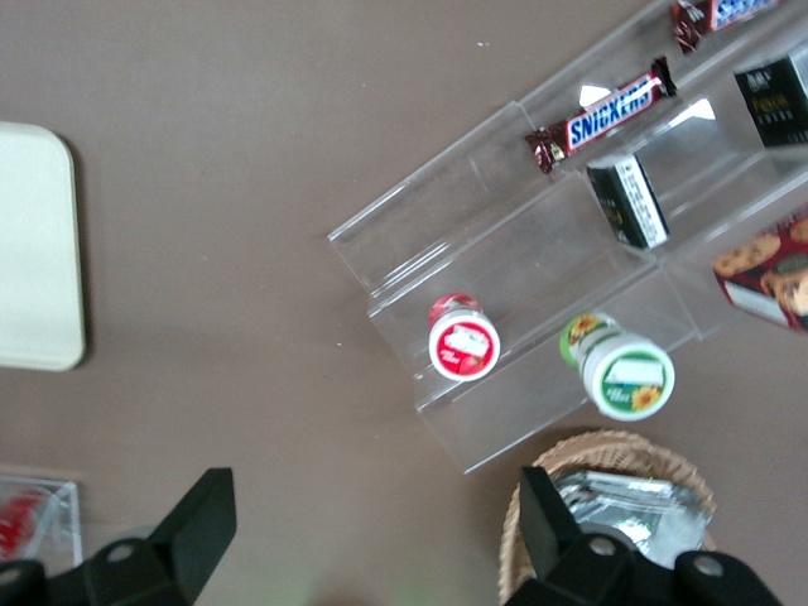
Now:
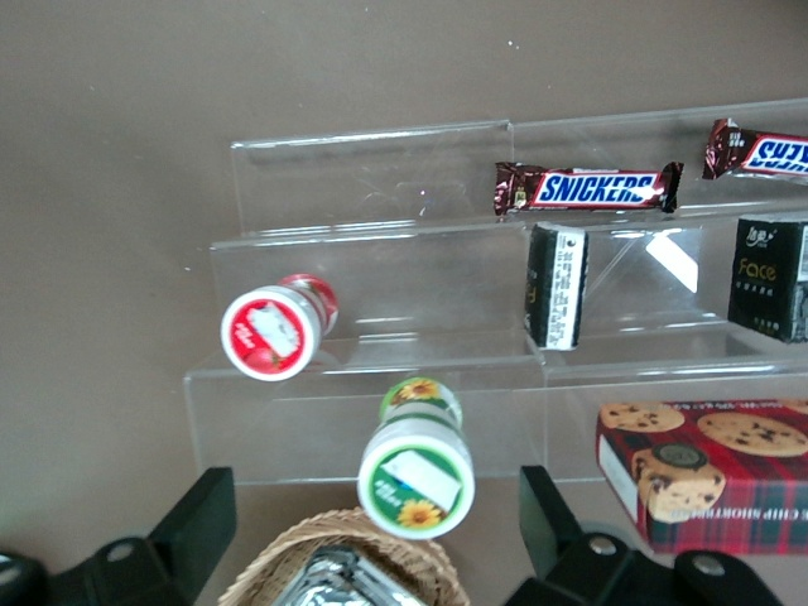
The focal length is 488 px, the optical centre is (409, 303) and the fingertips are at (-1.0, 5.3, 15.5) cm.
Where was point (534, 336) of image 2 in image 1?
[636, 244]
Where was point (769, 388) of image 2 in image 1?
out of view
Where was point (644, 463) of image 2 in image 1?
[772, 283]
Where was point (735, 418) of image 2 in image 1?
out of view
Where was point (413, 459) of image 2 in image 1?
[622, 364]
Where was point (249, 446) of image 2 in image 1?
[485, 430]
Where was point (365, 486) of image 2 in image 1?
[600, 399]
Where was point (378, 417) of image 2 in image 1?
[563, 359]
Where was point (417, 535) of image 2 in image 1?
[648, 413]
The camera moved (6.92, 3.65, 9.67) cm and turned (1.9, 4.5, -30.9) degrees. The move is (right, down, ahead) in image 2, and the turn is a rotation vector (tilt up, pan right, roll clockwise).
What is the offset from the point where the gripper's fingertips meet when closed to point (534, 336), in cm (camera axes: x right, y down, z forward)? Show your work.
In image 1: (636, 244)
Lens distortion: small
Corrected for the turn = (636, 244) rotated by (-1.9, -4.5, 30.9) degrees = (587, 372)
Parallax in x = 587 - 534 = 53 px
Pixels from centre = 587 - 409 = 178 px
Depth = (focal length · move right - pixels from centre · move ahead) / parallax = (488 · 6.92 - 178 · 9.67) / 53 = (3376.96 - 1721.26) / 53 = 1655.7 / 53 = 31.2 cm
Right of the camera = (x - centre x) · depth / focal length = (534 - 409) · 31.2 / 488 = 8.0 cm
Down from the camera = (y - centre y) · depth / focal length = (336 - 303) · 31.2 / 488 = 2.1 cm
From the fingertips = (right, down, depth) - fingertips = (8.0, 2.1, 31.2) - (-1.0, 5.3, 15.5) = (9.0, -3.2, 15.7) cm
Would closing now pinch that exact spot? no
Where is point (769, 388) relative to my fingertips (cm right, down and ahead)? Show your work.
In image 1: out of view, so can't triangulate
Depth by eye ≈ 29.1 cm
Right of the camera ≈ 21.7 cm
Down from the camera ≈ 5.1 cm
From the fingertips = (right, down, depth) - fingertips = (21.7, 5.1, 29.1) - (-1.0, 5.3, 15.5) = (22.7, -0.2, 13.6) cm
Would closing now pinch that exact spot? no
